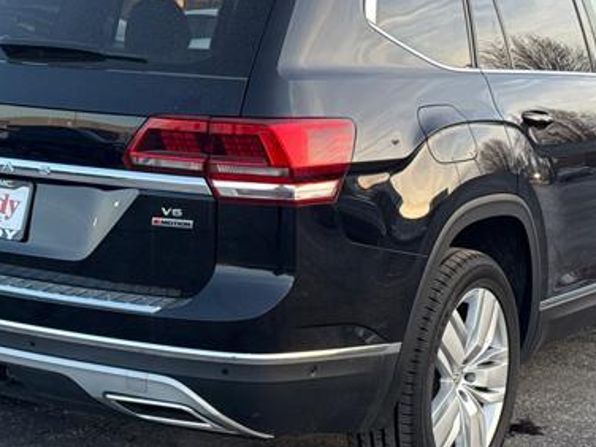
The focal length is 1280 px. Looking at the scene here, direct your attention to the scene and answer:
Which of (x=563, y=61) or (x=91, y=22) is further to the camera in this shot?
(x=563, y=61)

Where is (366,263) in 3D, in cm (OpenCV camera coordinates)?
(18, 11, 340)

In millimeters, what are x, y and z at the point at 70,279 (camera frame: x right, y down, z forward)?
(-602, 149, 3386)

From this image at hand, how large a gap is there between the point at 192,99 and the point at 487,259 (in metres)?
1.16

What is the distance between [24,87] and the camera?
11.3 ft

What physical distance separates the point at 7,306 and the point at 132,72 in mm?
712

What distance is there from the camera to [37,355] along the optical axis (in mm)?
3390

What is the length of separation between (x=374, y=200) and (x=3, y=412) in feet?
6.44

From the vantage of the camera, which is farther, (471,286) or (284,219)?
(471,286)

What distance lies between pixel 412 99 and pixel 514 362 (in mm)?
1032

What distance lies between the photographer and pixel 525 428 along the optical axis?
4702mm

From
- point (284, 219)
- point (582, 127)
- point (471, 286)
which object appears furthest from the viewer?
point (582, 127)

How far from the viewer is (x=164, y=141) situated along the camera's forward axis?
3255 mm

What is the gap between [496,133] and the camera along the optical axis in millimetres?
3978

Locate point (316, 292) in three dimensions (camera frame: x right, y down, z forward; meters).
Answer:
(0.05, 0.18, 3.28)

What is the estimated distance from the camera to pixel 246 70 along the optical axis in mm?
3286

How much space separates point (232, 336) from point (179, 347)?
0.14 metres

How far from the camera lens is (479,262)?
152 inches

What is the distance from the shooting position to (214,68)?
332 cm

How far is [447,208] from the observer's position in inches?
144

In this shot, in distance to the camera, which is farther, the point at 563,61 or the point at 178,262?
the point at 563,61

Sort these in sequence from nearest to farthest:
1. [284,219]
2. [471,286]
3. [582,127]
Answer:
[284,219] → [471,286] → [582,127]

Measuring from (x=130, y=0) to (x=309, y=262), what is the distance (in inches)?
37.5
